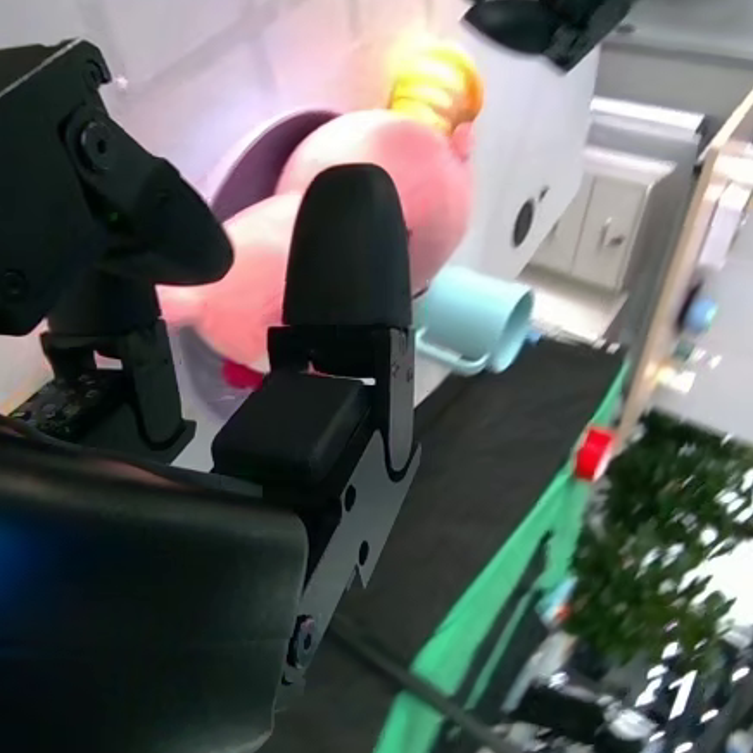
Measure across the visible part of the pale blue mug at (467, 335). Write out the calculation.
Real size: about 8.5 cm
Endpoints: (457, 371), (485, 275)
Size in pixels = sqrt((485 - 457)^2 + (371 - 275)^2) = 100 px
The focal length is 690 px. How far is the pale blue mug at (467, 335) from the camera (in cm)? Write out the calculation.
Depth = focal length * real size / size in pixels = 690 * 8.5 / 100 = 58.6 cm
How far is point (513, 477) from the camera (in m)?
1.026
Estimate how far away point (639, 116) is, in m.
1.952
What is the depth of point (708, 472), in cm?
399.0
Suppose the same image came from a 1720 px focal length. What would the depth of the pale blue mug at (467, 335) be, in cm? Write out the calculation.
Depth = focal length * real size / size in pixels = 1720 * 8.5 / 100 = 146.2 cm
